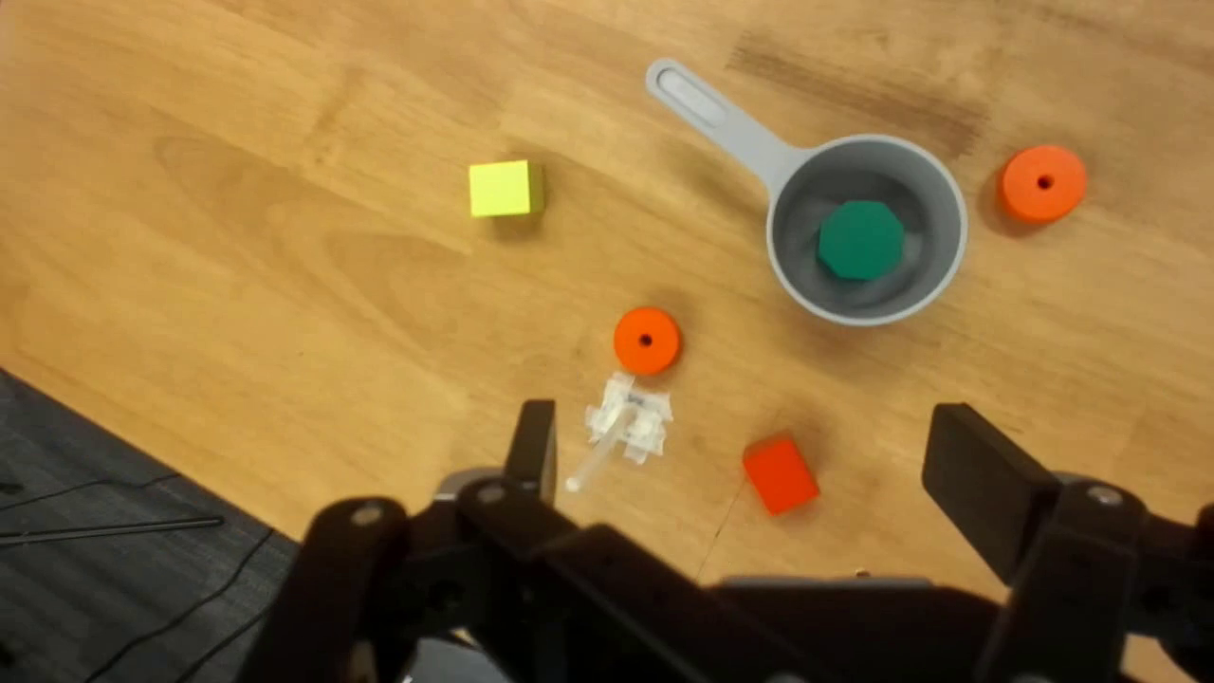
**What distance separates the orange disc at x=651, y=354 from the camera in inches? A rough figure will do. Spell it out.**
Fifteen inches

**Report the depth value at the peg at x=602, y=450. In inches, please. A rough figure will do. Spell it out.**
Thirteen inches

